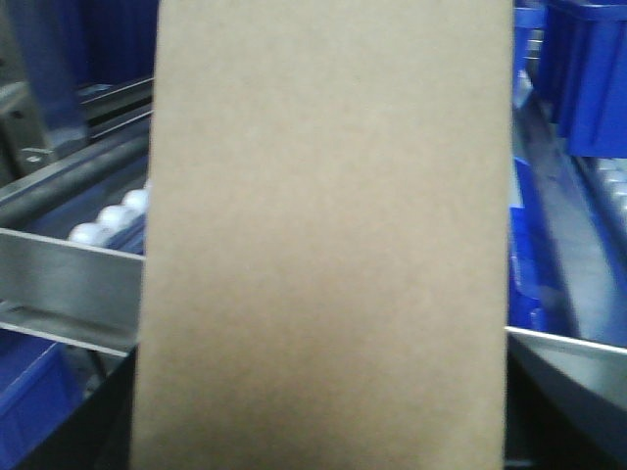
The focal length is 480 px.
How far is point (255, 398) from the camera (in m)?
0.076
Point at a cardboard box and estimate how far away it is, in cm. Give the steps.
Pixel: (323, 246)
Edge pixels: (147, 231), (507, 239)
Size in the image = √((507 - 147)² + (239 - 231)²) = 360 px
Physical size ≈ 5.8 cm
Depth = focal length × physical size / size in the image = 480 × 5.8 / 360 = 7.7 cm
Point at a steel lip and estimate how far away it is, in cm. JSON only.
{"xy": [69, 283], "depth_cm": 36.3}
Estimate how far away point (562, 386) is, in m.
0.084
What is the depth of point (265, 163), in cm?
7.7
